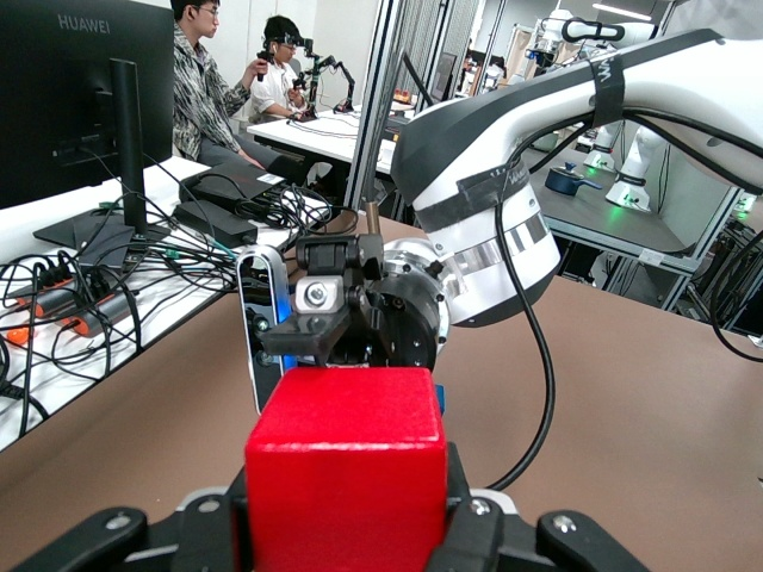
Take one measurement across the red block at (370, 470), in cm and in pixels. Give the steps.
Actual size ≈ 4.9 cm
Endpoints: (246, 470), (446, 470)
Size in pixels = 446 − 246 = 200 px
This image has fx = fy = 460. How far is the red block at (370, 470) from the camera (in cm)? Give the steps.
Depth = focal length × actual size / size in pixels = 460 × 4.9 / 200 = 11.3 cm
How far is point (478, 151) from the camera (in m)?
0.332
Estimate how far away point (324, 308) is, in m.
0.179
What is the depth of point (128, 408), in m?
0.578
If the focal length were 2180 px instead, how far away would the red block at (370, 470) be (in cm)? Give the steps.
Depth = focal length × actual size / size in pixels = 2180 × 4.9 / 200 = 53.4 cm
